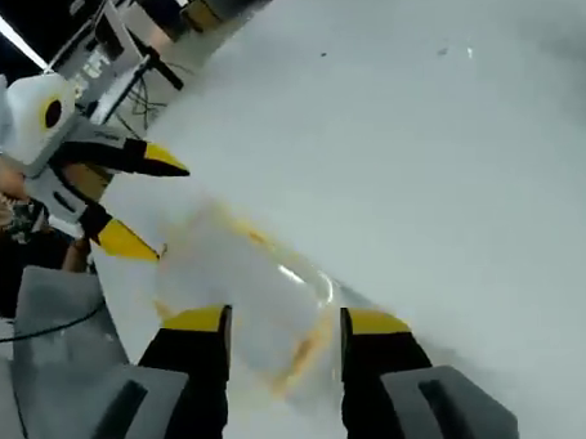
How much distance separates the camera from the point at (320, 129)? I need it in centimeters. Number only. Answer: 33.5
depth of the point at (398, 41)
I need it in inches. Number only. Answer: 13.5
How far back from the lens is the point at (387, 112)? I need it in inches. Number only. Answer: 11.6
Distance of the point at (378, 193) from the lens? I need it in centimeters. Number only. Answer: 25.7
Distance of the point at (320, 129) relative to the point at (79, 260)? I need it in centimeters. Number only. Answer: 83.2
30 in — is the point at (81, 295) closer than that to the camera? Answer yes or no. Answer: yes
